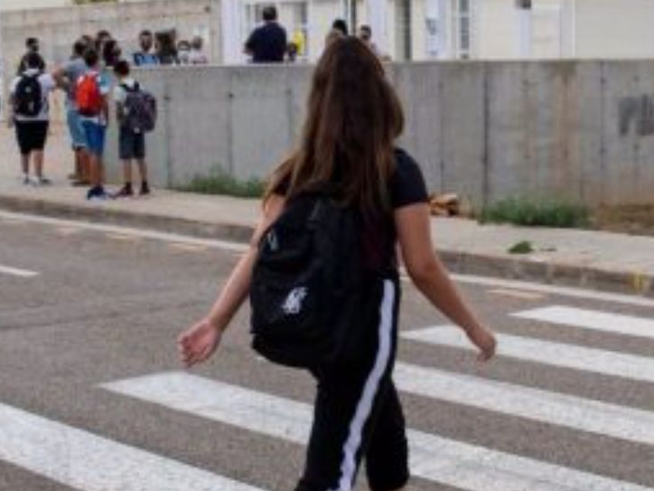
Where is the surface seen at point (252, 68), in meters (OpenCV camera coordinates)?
(-0.90, -2.13, 18.73)

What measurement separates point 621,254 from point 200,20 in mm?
13515

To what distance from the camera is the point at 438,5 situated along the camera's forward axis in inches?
761

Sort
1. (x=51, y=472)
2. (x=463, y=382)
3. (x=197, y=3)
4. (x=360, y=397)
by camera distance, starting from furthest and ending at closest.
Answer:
1. (x=197, y=3)
2. (x=463, y=382)
3. (x=51, y=472)
4. (x=360, y=397)

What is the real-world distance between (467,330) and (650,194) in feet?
52.3

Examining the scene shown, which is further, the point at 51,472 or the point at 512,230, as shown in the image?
the point at 512,230

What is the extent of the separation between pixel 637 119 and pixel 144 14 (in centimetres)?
993

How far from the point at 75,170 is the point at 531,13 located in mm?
6387

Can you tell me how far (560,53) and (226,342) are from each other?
12770mm

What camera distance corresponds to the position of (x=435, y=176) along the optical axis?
59.9ft

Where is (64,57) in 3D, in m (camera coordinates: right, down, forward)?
(-4.99, -3.58, 29.61)

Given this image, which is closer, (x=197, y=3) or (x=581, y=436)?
(x=581, y=436)

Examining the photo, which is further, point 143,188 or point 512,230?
point 143,188

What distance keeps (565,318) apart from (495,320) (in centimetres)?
50

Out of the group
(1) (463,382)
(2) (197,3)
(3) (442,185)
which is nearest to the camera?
(1) (463,382)

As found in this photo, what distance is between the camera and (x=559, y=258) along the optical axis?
12703 millimetres

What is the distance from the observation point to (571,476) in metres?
6.55

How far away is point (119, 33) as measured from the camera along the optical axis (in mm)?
27525

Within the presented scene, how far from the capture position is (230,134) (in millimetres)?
19063

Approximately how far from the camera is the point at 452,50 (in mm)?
19825

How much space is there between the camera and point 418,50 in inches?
1539

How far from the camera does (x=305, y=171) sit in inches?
187

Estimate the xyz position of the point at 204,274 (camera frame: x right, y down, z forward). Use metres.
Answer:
(-1.00, 0.24, 12.74)
